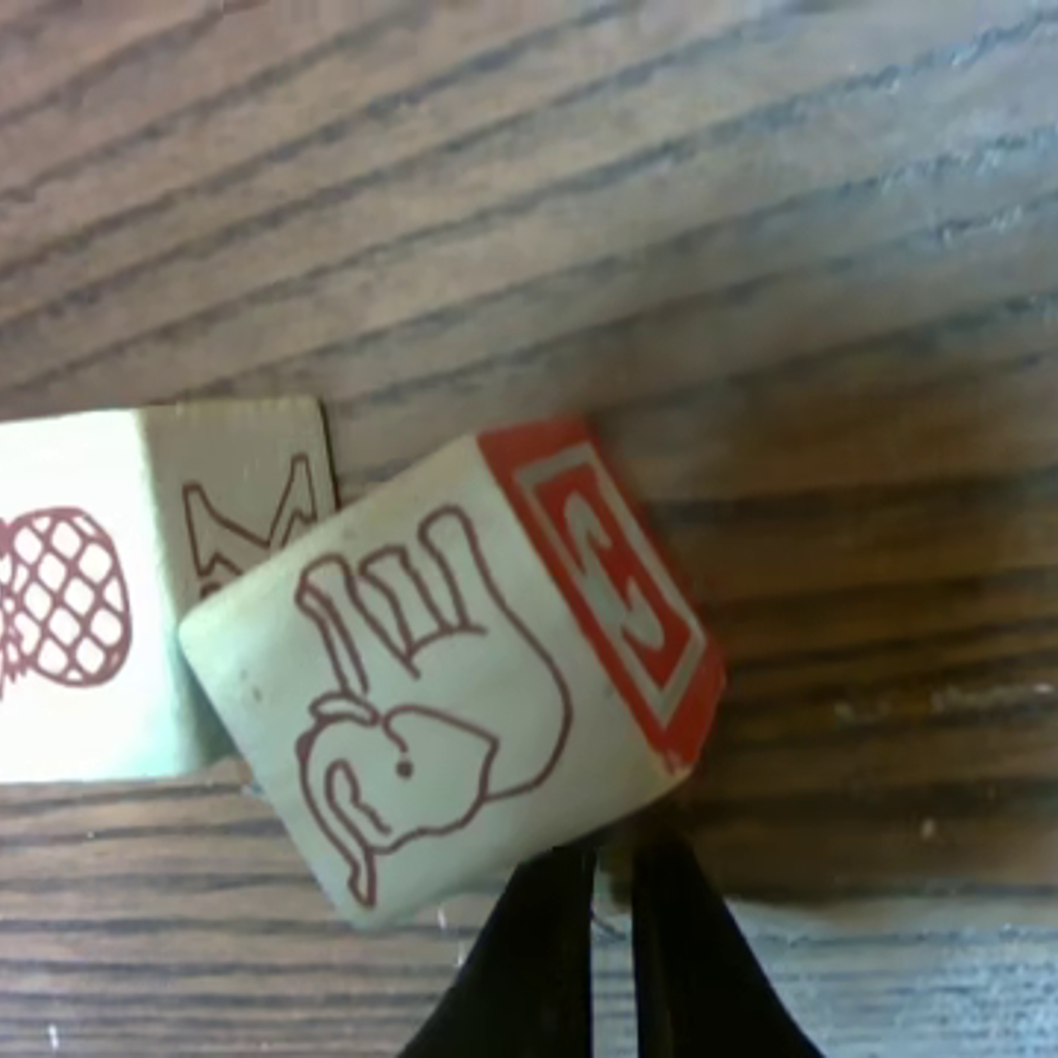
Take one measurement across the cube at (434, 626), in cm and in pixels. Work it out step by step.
True span: about 2.9 cm
Edge pixels: (361, 504), (562, 840)
Apparent span = sqrt((562 - 361)^2 + (840 - 504)^2) = 392 px
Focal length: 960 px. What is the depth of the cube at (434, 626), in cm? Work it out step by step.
Depth = focal length * true span / apparent span = 960 * 2.9 / 392 = 7.1 cm
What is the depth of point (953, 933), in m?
0.096
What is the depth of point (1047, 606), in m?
0.090
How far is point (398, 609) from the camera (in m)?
0.070
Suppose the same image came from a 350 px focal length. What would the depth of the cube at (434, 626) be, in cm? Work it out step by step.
Depth = focal length * true span / apparent span = 350 * 2.9 / 392 = 2.6 cm
